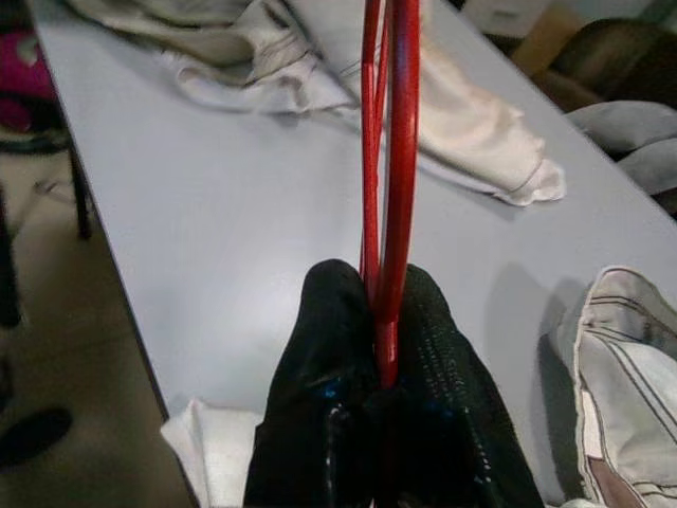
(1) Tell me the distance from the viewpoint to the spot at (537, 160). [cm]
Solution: 43.5
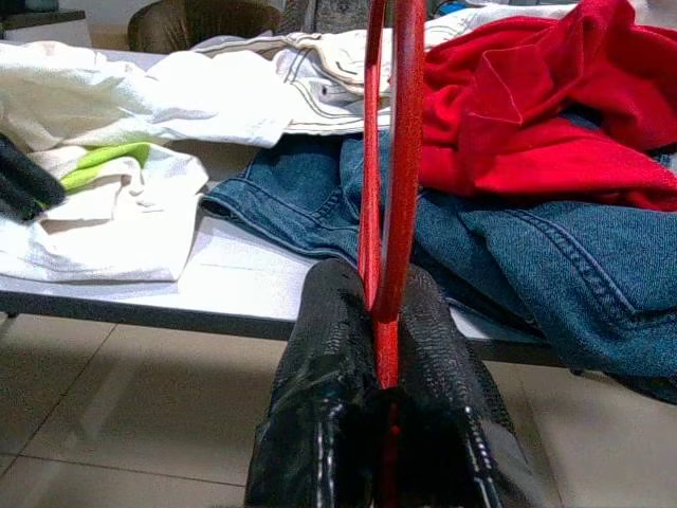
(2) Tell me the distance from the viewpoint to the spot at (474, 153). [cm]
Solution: 21.3
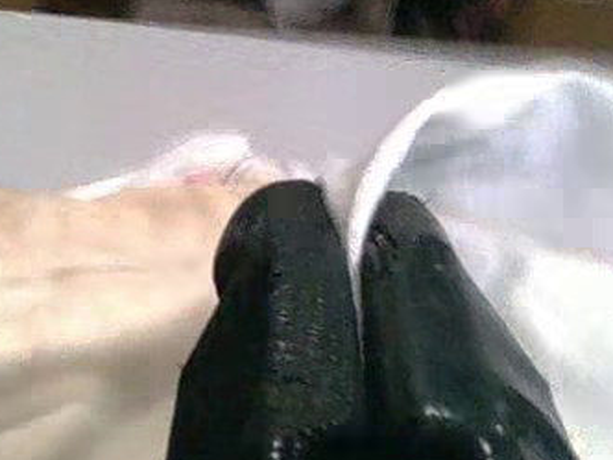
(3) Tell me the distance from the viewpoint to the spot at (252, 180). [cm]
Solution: 35.4
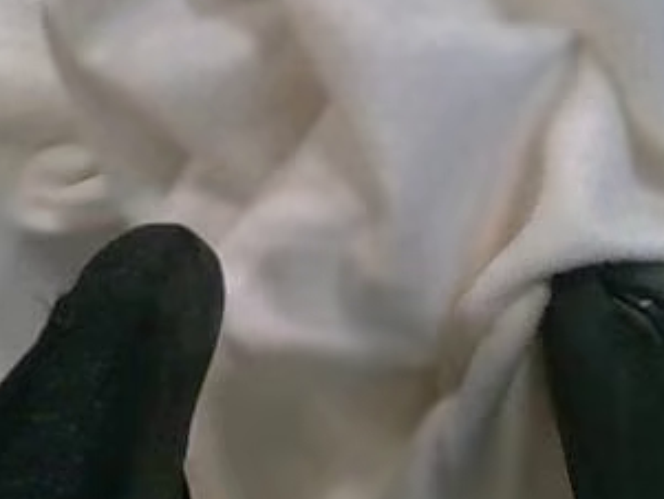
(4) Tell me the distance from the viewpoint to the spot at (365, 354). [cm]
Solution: 10.3
